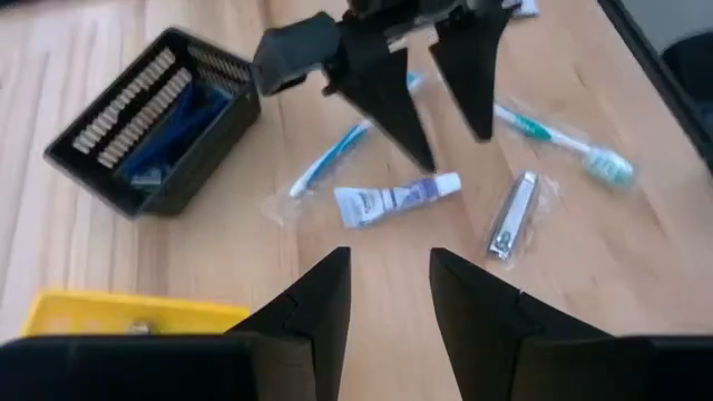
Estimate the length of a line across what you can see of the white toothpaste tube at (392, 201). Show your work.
Physical size: about 8.9 cm
Edges: (338, 209), (450, 194)
Size in the image = sqrt((450 - 338)^2 + (209 - 194)^2) = 113 px
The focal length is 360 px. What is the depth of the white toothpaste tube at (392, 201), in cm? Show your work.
Depth = focal length * physical size / size in the image = 360 * 8.9 / 113 = 28.4 cm
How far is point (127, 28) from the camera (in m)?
0.408
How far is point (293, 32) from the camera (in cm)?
15.4
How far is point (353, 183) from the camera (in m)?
0.309
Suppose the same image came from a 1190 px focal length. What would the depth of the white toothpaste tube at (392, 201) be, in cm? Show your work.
Depth = focal length * physical size / size in the image = 1190 * 8.9 / 113 = 93.7 cm
